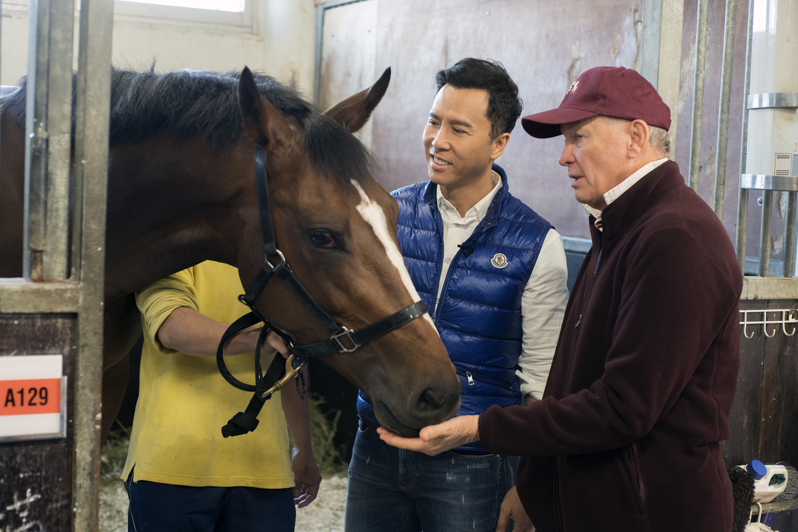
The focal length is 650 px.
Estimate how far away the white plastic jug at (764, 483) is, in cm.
173.2
